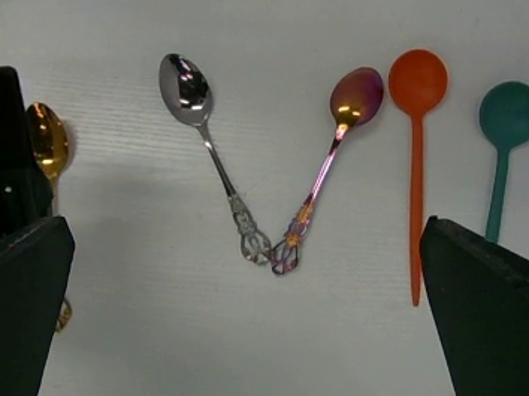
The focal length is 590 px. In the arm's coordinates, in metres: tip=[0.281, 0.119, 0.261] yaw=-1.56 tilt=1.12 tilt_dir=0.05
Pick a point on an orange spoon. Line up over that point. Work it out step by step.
Orange spoon: pixel (417, 84)
Spot straight below the gripper: (282, 278)
Offset right in the picture ≈ 0.098 m
Offset up in the picture ≈ 0.131 m
Picture right, in the arm's axes = (cos(yaw), sin(yaw)) = (cos(-1.56), sin(-1.56)) = (0.011, -1.000)
Picture up, in the arm's axes = (-sin(yaw), cos(yaw)) = (1.000, 0.011)
Move = offset right · picture right + offset up · picture up = 0.098 · (0.011, -1.000) + 0.131 · (1.000, 0.011) = (0.132, -0.097) m
New position = tip + move = (0.281, 0.119) + (0.132, -0.097) = (0.413, 0.022) m
Length of the move = √(0.132² + (-0.097)²) = 0.164 m
Already lined up (within 0.02 m)? 0.164 ≥ 0.02, so no
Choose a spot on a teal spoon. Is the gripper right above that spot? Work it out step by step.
Teal spoon: pixel (510, 109)
Spot straight below the gripper: (282, 278)
Offset right in the picture ≈ 0.158 m
Offset up in the picture ≈ 0.109 m
Picture right, in the arm's axes = (cos(yaw), sin(yaw)) = (cos(-1.56), sin(-1.56)) = (0.011, -1.000)
Picture up, in the arm's axes = (-sin(yaw), cos(yaw)) = (1.000, 0.011)
Move = offset right · picture right + offset up · picture up = 0.158 · (0.011, -1.000) + 0.109 · (1.000, 0.011) = (0.111, -0.157) m
New position = tip + move = (0.281, 0.119) + (0.111, -0.157) = (0.392, -0.038) m
Length of the move = √(0.111² + (-0.157)²) = 0.192 m
Lined up (within 0.02 m)? 0.192 ≥ 0.02, so no
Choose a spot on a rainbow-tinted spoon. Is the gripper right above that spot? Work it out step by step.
Rainbow-tinted spoon: pixel (357, 94)
Spot straight below the gripper: (282, 278)
Offset right in the picture ≈ 0.056 m
Offset up in the picture ≈ 0.124 m
Picture right, in the arm's axes = (cos(yaw), sin(yaw)) = (cos(-1.56), sin(-1.56)) = (0.011, -1.000)
Picture up, in the arm's axes = (-sin(yaw), cos(yaw)) = (1.000, 0.011)
Move = offset right · picture right + offset up · picture up = 0.056 · (0.011, -1.000) + 0.124 · (1.000, 0.011) = (0.125, -0.055) m
New position = tip + move = (0.281, 0.119) + (0.125, -0.055) = (0.406, 0.064) m
Length of the move = √(0.125² + (-0.055)²) = 0.137 m
Lined up (within 0.02 m)? 0.137 ≥ 0.02, so no
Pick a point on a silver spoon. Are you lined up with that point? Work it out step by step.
Silver spoon: pixel (184, 90)
Spot straight below the gripper: (282, 278)
Offset right in the picture ≈ -0.066 m
Offset up in the picture ≈ 0.132 m
Picture right, in the arm's axes = (cos(yaw), sin(yaw)) = (cos(-1.56), sin(-1.56)) = (0.011, -1.000)
Picture up, in the arm's axes = (-sin(yaw), cos(yaw)) = (1.000, 0.011)
Move = offset right · picture right + offset up · picture up = -0.066 · (0.011, -1.000) + 0.132 · (1.000, 0.011) = (0.131, 0.067) m
New position = tip + move = (0.281, 0.119) + (0.131, 0.067) = (0.412, 0.186) m
Length of the move = √(0.131² + 0.067²) = 0.147 m
Lined up (within 0.02 m)? 0.147 ≥ 0.02, so no
